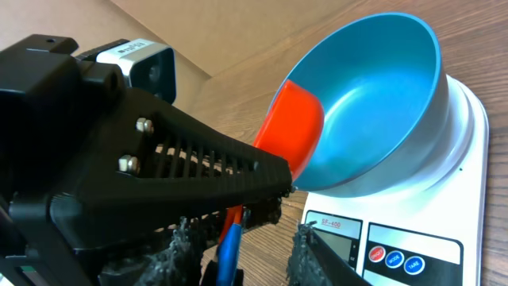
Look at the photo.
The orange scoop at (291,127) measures 2.7 cm across.
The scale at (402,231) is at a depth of 20.0 cm.
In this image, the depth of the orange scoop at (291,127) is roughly 11.7 cm.
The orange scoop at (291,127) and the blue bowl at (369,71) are 18.8 cm apart.
